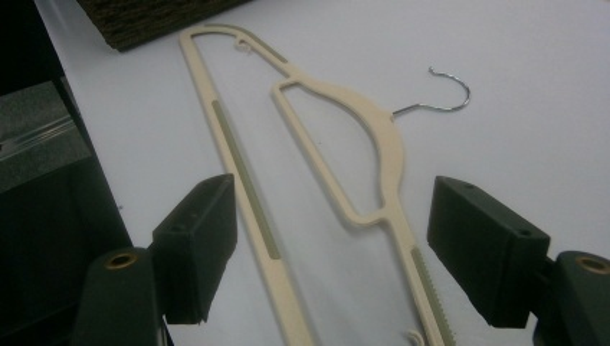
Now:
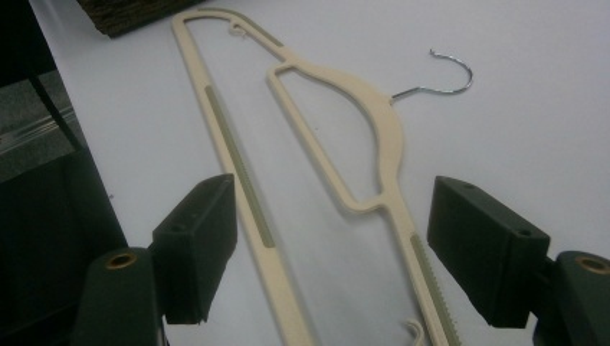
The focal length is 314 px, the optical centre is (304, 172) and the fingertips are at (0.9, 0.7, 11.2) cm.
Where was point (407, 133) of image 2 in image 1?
[408, 148]
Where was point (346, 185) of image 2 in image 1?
[348, 198]
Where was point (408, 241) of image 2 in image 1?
[409, 254]
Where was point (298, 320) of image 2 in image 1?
[303, 330]
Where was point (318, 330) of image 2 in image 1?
[322, 340]
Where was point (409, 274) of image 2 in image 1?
[410, 286]
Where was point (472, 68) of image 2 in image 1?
[470, 86]
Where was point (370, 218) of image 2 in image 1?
[372, 231]
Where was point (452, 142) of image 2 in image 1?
[451, 157]
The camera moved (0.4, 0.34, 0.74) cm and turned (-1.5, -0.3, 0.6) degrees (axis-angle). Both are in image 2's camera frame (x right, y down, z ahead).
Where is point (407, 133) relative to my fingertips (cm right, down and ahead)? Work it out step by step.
Match in image 1: (408, 148)
Lens distortion: small
With the camera's turn undone = (408, 148) rotated by (1.5, 0.3, -0.6) degrees = (410, 139)
Shift in y = 139 − 133 = 6 px, too small to triangulate
Depth by eye ≈ 22.6 cm
Right of the camera = (x − centre x) × depth / focal length = (407 − 304) × 22.6 / 314 = 7.4 cm
Down from the camera = (y − centre y) × depth / focal length = (133 − 172) × 22.6 / 314 = -2.8 cm
Offset = (right, down, depth) − fingertips = (7.4, -2.8, 22.6) − (0.9, 0.7, 11.2) = (6.5, -3.5, 11.4) cm
Between the fingers? no
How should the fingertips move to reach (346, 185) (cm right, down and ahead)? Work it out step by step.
Match in image 1: (348, 198)
Lens distortion: small
With the camera's turn undone = (348, 198) rotated by (1.5, 0.3, -0.6) degrees = (350, 189)
Shift in x = 350 − 346 = 4 px, too small to triangulate
Depth by eye ≈ 20.4 cm
Right of the camera = (x − centre x) × depth / focal length = (346 − 304) × 20.4 / 314 = 2.7 cm
Down from the camera = (y − centre y) × depth / focal length = (185 − 172) × 20.4 / 314 = 0.8 cm
Offset = (right, down, depth) − fingertips = (2.7, 0.8, 20.4) − (0.9, 0.7, 11.2) = (1.8, 0.1, 9.2) cm
Between the fingers? no
